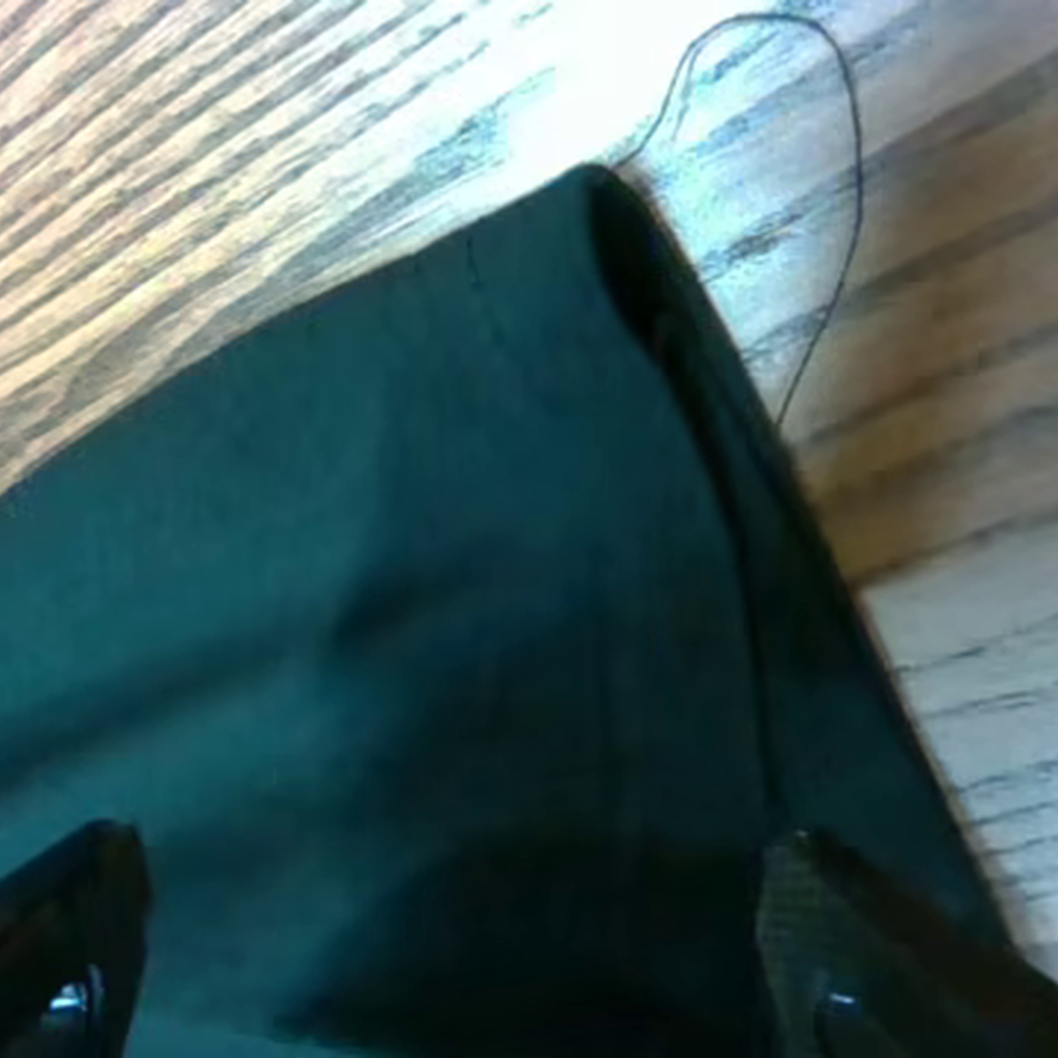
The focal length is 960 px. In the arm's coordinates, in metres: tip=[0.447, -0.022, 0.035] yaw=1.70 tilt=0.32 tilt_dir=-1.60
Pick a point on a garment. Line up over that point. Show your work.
Garment: pixel (398, 621)
Going straight down, the gripper lands at: (540, 687)
Offset right in the image: about -0.020 m
Offset up in the image: about 0.006 m
Image right, in the arm's axes = (cos(yaw), sin(yaw)) = (cos(1.70), sin(1.70)) = (-0.129, 0.992)
Image up, in the arm's axes = (-sin(yaw), cos(yaw)) = (-0.992, -0.129)
Move = offset right * image right + offset up * image up = -0.020 * (-0.129, 0.992) + 0.006 * (-0.992, -0.129) = (-0.003, -0.021) m
New position = tip + move = (0.447, -0.022) + (-0.003, -0.021) = (0.444, -0.043) m
Distance to move = sqrt((-0.003)^2 + (-0.021)^2) = 0.021 m
Lined up before the move (within 0.02 m)? 0.021 >= 0.02, so no
